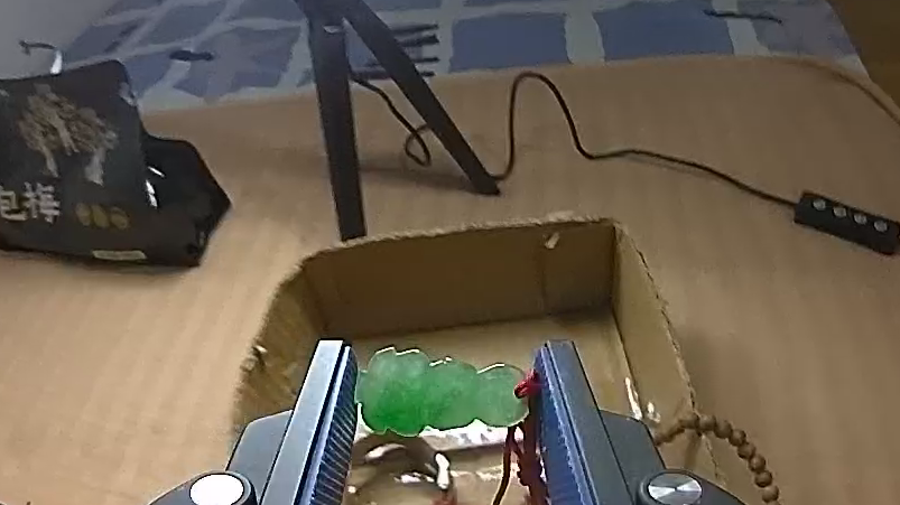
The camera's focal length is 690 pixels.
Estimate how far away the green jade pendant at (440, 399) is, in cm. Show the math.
Physical size: about 1.3 cm
Endpoints: (440, 356), (440, 430)
Size in the image = 430 - 356 = 74 px
Distance = focal length * physical size / size in the image = 690 * 1.3 / 74 = 12.1 cm
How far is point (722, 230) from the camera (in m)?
0.390
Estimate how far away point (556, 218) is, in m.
0.325
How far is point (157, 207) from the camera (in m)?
0.409
